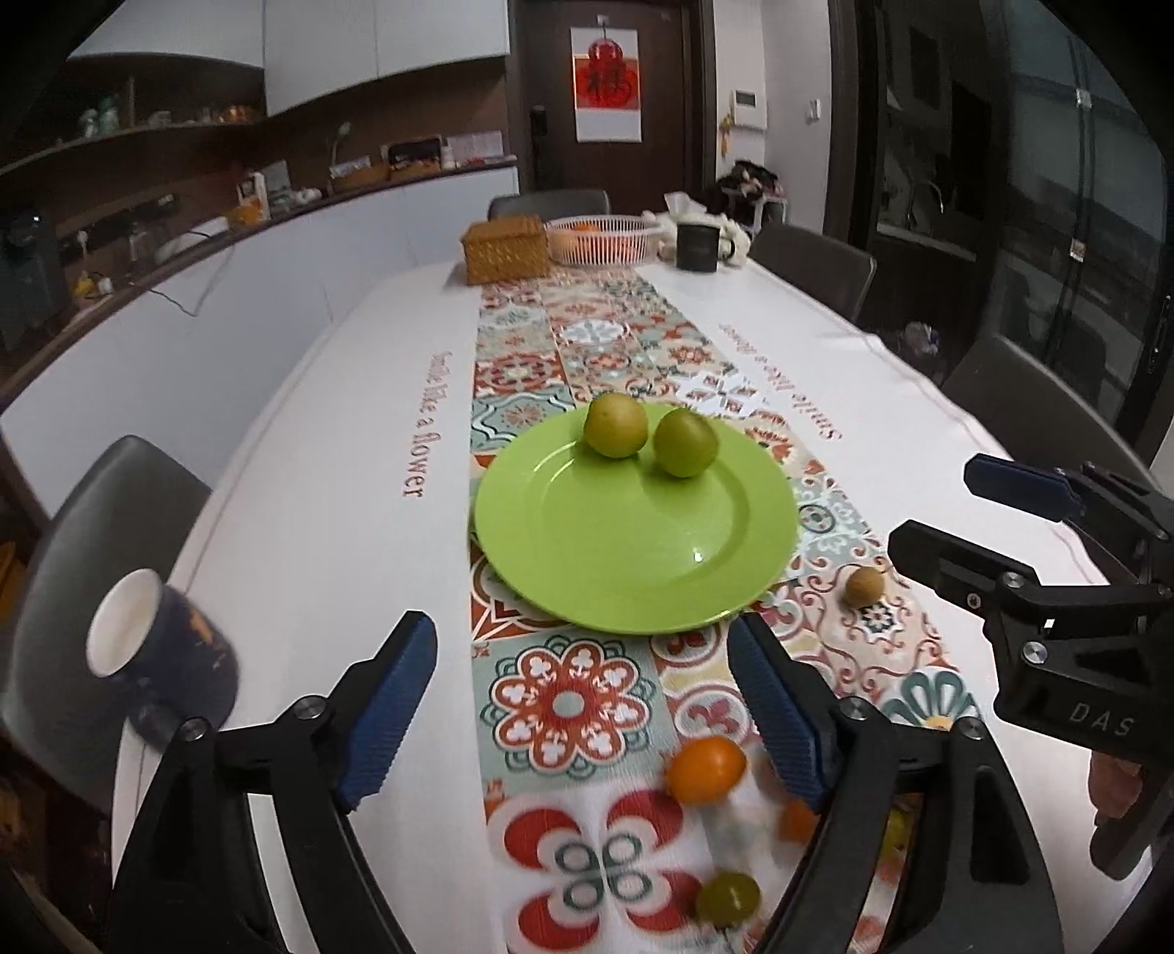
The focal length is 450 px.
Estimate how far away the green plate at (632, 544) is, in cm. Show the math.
Real span ≈ 21.2 cm
Edges: (474, 506), (795, 541)
Apparent span = √((795 − 474)² + (541 − 506)²) = 323 px
Depth = focal length × real span / apparent span = 450 × 21.2 / 323 = 29.5 cm
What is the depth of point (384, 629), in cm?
25.2
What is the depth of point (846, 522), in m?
0.299
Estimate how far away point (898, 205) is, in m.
1.753
